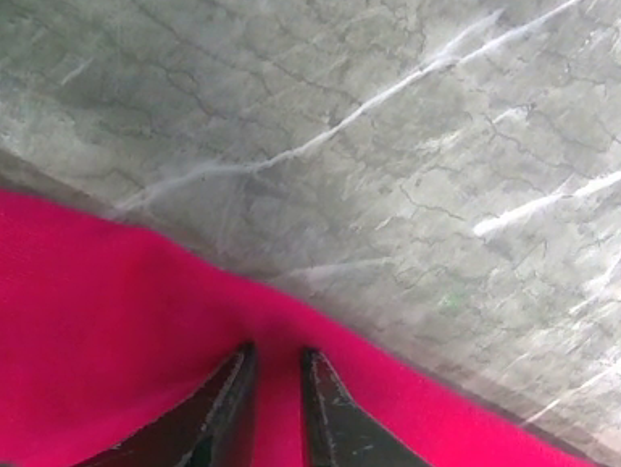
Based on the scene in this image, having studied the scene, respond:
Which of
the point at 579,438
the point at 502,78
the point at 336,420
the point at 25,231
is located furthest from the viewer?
the point at 579,438

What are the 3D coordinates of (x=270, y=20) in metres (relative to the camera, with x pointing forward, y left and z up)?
(0.119, 0.007, 0.039)

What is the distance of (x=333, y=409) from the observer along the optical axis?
0.101 meters

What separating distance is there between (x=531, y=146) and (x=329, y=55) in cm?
5.6

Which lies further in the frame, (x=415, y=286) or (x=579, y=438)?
(x=579, y=438)

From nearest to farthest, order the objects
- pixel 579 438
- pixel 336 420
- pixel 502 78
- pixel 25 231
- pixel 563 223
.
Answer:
pixel 336 420 < pixel 25 231 < pixel 502 78 < pixel 563 223 < pixel 579 438

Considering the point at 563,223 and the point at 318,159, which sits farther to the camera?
the point at 563,223

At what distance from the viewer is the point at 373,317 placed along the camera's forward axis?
0.159m

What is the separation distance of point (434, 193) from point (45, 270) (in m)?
0.086

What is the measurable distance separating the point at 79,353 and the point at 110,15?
69mm

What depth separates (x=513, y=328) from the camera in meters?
0.177

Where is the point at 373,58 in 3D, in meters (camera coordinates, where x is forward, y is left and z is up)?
(0.129, -0.012, 0.034)

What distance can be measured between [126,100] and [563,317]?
0.439 feet

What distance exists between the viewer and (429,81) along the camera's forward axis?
13.5 cm

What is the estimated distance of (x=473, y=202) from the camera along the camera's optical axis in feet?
0.503

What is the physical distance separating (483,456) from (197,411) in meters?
0.123

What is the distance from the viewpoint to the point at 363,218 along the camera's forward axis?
0.476ft

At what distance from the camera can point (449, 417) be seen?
179 mm

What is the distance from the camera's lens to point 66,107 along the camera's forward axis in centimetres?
11.4

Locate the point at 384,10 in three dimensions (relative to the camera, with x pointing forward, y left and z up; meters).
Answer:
(0.125, -0.014, 0.043)

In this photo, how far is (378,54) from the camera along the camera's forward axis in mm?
129

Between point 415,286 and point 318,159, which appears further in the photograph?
point 415,286

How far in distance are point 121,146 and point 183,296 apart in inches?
1.37
